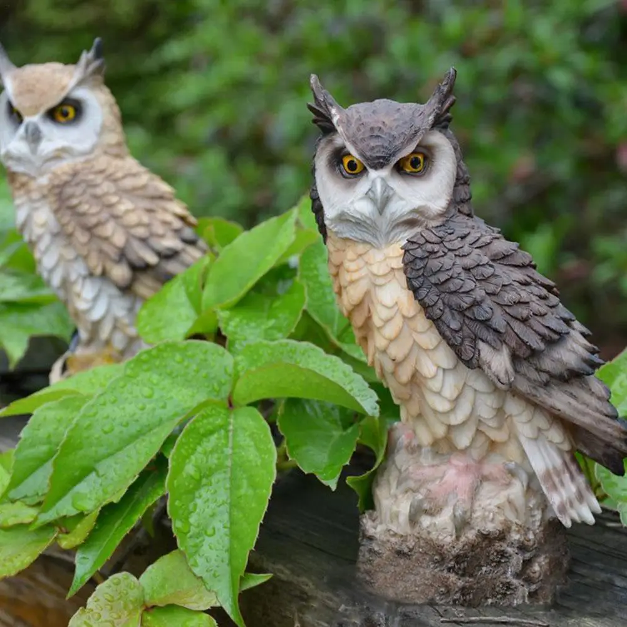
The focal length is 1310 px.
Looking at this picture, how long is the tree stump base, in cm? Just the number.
7.9

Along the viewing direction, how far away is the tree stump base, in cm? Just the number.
48.9

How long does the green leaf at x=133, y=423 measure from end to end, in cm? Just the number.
9.9

